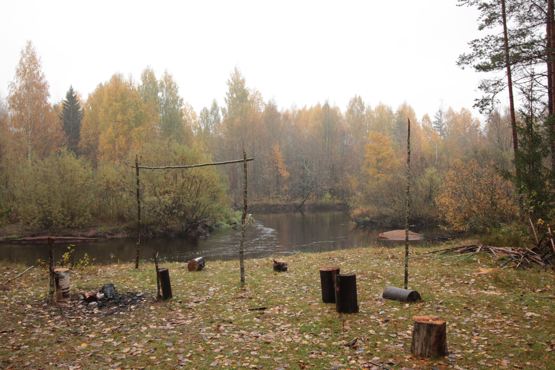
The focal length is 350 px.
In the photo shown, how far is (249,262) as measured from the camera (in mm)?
12862

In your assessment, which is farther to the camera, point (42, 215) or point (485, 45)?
point (42, 215)

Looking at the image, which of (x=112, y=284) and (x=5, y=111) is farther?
(x=5, y=111)

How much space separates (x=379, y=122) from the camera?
57.9m

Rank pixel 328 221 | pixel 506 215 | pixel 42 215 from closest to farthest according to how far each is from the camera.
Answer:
1. pixel 506 215
2. pixel 42 215
3. pixel 328 221

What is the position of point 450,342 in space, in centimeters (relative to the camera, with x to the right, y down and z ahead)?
(257, 235, 535)

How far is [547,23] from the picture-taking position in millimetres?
11650

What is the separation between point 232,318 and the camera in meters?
6.60

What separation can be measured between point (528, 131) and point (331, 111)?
4101 cm

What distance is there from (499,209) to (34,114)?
3430 cm

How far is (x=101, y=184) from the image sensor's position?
83.3 ft

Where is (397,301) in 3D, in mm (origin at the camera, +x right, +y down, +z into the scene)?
(2489, 2416, 7371)

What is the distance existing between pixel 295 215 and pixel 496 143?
21.2 meters

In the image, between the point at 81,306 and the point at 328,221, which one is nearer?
the point at 81,306

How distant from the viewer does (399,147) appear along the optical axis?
52450 mm

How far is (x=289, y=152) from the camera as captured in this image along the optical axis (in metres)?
50.5

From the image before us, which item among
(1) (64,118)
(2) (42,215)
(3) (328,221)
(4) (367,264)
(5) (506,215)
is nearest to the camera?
(4) (367,264)

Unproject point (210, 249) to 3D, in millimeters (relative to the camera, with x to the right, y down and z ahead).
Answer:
(-3725, 3594, 19292)

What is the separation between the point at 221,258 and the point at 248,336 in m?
10.7

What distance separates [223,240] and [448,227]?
1394 cm

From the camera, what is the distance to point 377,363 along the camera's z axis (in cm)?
475

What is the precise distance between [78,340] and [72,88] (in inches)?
1885

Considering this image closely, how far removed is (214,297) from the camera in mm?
7996
